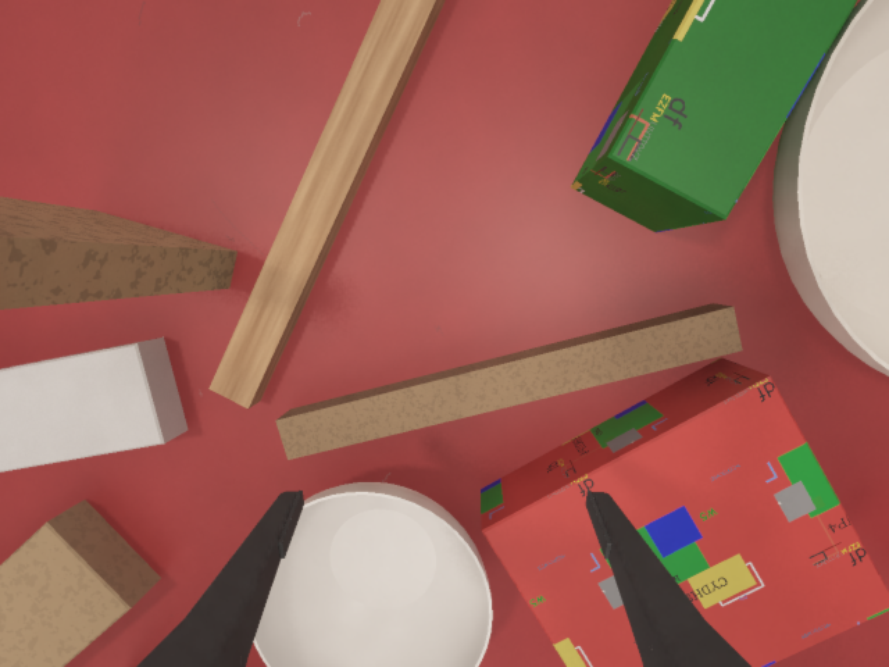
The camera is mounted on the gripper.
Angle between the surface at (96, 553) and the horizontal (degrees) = 90°
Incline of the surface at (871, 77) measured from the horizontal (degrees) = 0°
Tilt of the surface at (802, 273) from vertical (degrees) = 6°
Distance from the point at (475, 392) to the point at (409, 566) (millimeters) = 84 millimetres
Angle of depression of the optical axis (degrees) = 82°
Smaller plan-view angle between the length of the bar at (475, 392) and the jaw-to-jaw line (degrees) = 15°
